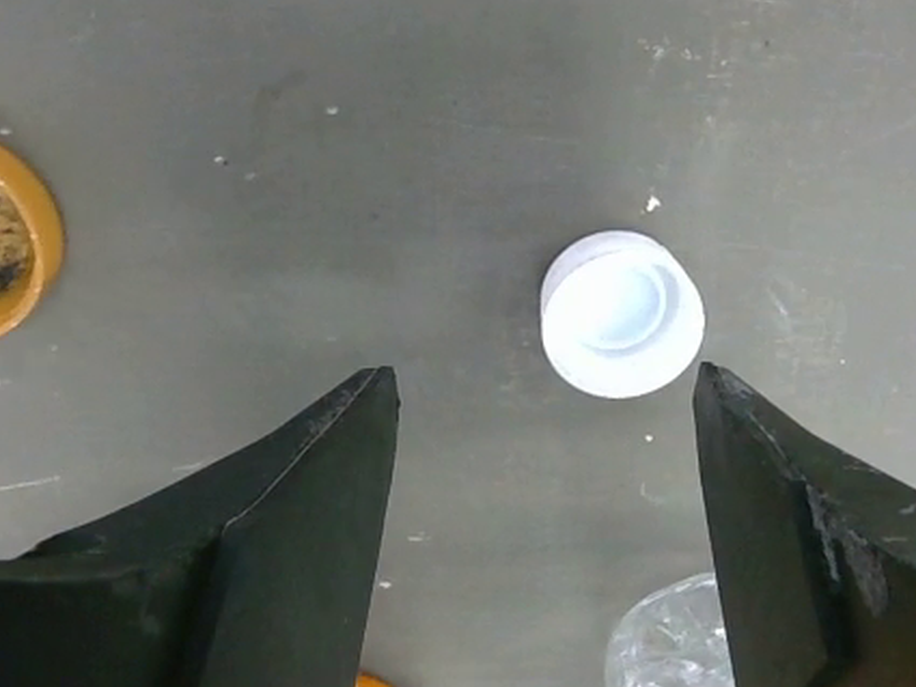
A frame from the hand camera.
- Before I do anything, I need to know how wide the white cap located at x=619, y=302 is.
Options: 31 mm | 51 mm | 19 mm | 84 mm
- 31 mm
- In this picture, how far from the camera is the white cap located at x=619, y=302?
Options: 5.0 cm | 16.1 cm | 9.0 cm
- 16.1 cm
